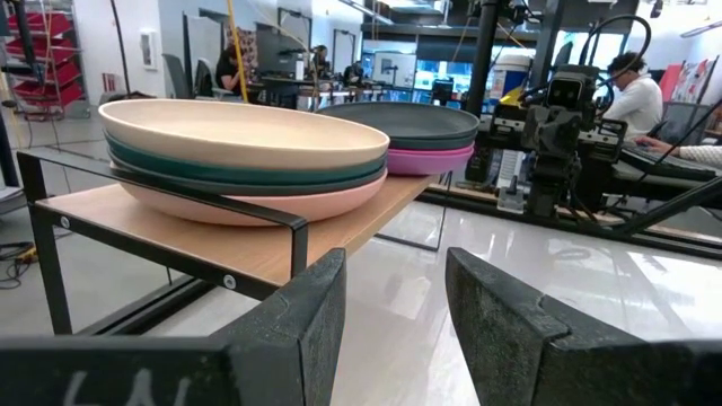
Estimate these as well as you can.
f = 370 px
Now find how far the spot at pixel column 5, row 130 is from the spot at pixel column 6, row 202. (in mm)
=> 480
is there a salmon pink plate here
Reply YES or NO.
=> YES
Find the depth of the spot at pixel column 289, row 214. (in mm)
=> 171
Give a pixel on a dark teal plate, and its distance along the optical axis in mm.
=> column 244, row 175, 190 millimeters
